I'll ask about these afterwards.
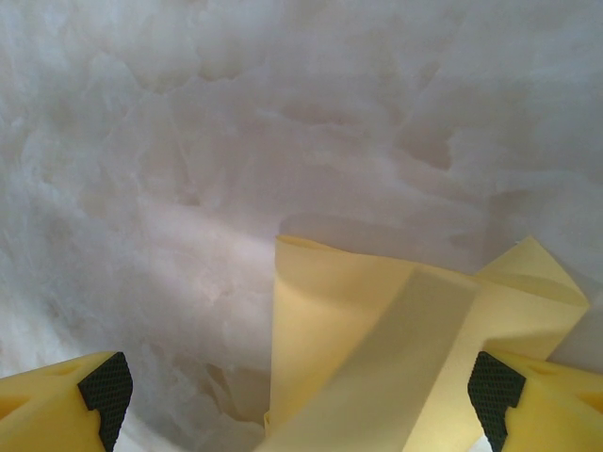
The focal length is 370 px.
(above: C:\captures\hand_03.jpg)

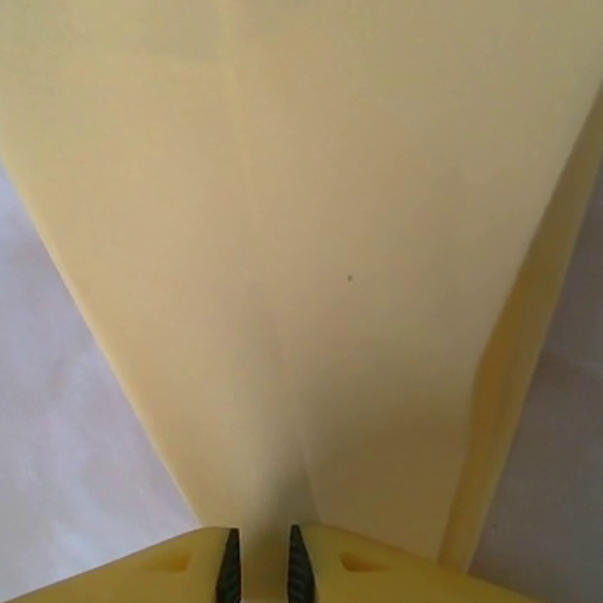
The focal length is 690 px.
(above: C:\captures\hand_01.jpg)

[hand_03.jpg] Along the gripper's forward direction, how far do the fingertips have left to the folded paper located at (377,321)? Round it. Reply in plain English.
About 0.01 m along the axis.
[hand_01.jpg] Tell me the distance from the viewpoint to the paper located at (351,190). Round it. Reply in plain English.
Maybe 0.08 m.
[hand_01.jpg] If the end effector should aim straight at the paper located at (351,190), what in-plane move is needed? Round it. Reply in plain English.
Adjust 0.01 m right and 0.05 m up.
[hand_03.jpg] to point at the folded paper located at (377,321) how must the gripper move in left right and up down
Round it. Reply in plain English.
The move is 0.02 m right and 0.01 m up.
